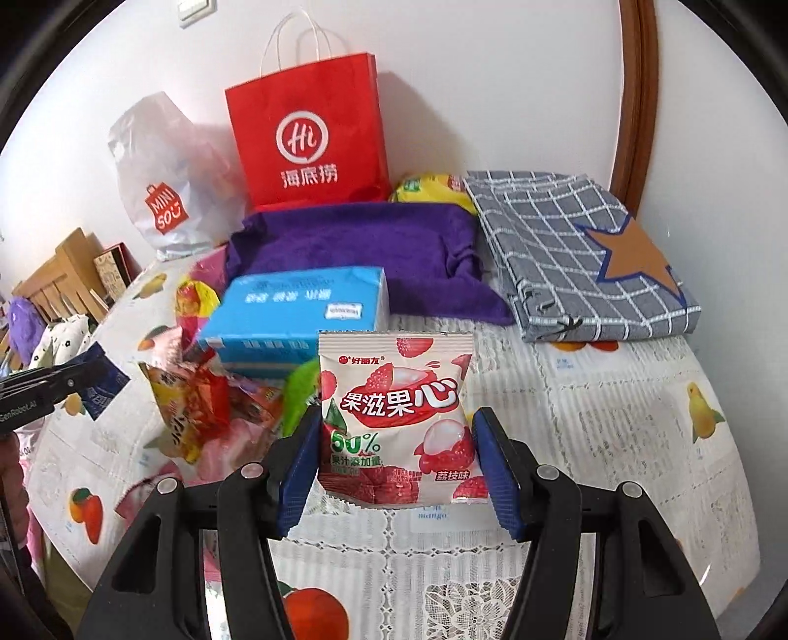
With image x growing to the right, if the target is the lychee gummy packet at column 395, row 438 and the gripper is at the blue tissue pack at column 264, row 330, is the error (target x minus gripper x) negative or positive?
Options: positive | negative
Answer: positive
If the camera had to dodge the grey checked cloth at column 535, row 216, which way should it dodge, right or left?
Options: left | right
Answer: left
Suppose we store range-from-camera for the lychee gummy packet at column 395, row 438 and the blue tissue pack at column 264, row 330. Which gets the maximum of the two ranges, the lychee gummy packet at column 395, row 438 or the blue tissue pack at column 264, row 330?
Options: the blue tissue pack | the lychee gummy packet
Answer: the blue tissue pack
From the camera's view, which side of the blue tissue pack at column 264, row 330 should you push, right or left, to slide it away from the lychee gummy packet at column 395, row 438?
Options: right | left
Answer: right
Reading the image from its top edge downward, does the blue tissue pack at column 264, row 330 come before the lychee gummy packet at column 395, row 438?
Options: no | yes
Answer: yes
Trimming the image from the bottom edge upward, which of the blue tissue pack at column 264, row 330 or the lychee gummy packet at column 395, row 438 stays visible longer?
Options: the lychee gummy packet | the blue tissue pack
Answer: the blue tissue pack
